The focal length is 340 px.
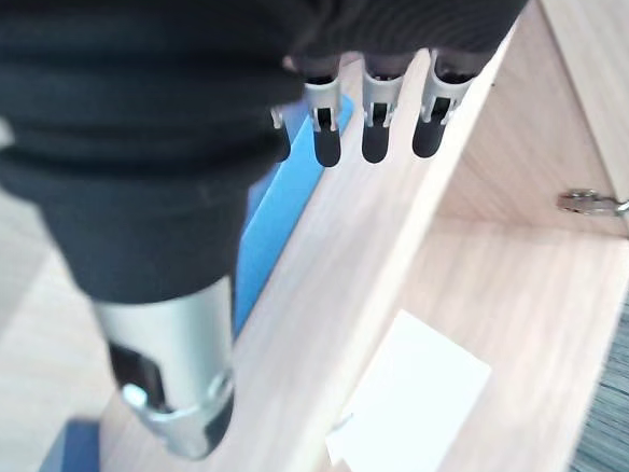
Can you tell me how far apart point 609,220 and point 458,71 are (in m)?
0.353

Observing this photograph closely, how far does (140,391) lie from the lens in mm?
68

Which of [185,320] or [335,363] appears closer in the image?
[185,320]

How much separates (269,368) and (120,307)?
0.131 meters

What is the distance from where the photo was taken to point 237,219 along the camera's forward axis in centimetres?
6.5

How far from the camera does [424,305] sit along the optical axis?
457 millimetres

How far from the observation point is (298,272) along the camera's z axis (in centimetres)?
20.4

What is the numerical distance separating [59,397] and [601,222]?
63.3 cm

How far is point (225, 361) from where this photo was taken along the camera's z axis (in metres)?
0.078

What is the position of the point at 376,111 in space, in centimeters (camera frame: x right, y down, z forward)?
(2.9, -5.8, 16.2)

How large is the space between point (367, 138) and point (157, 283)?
0.128 meters

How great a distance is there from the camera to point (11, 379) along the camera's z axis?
361mm

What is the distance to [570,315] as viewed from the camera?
362 millimetres

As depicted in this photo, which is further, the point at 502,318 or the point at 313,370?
the point at 502,318

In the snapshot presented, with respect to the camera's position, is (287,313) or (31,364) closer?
(287,313)

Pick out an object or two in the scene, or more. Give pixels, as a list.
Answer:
- metal hinge (611,203)

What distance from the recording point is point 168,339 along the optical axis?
65 millimetres

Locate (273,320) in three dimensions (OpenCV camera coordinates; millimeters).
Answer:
(-24, 49, 196)
